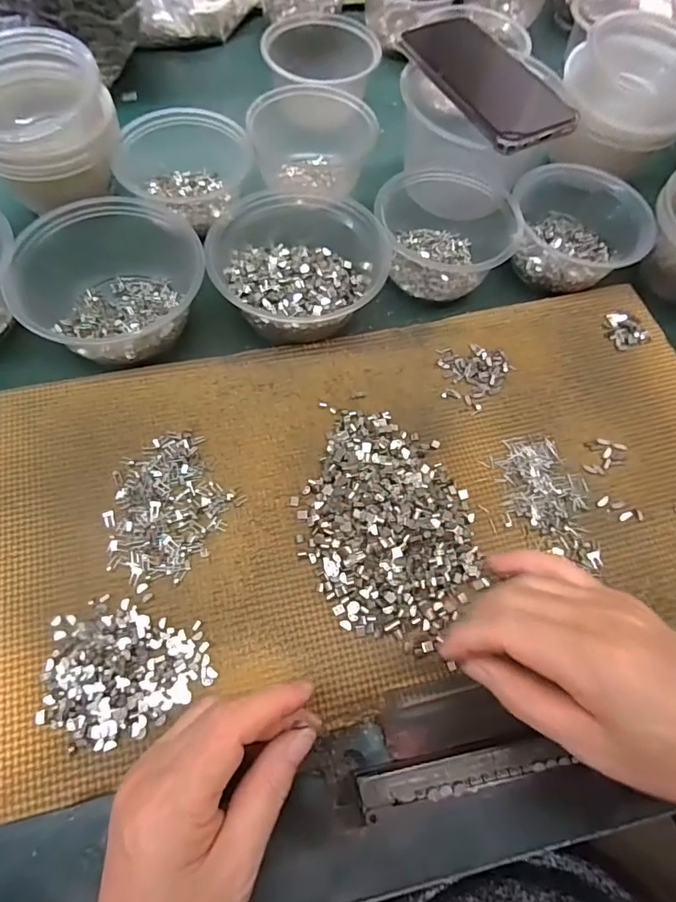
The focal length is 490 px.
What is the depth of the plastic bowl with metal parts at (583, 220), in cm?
42.7
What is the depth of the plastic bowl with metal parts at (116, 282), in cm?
37.2
